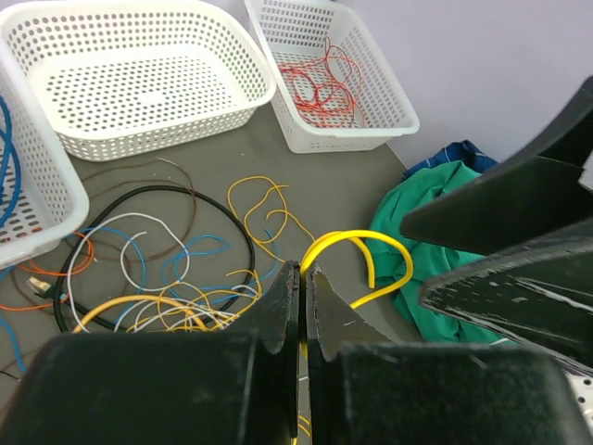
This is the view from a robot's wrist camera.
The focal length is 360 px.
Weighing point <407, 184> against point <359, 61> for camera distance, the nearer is point <407, 184>.
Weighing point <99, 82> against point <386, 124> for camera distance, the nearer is point <99, 82>.
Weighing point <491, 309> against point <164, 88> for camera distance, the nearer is point <491, 309>.
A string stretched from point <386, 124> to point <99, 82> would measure 51cm.
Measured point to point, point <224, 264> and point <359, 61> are 53cm apart.
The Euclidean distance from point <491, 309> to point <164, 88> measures 61cm.
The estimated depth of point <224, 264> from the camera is 51cm.
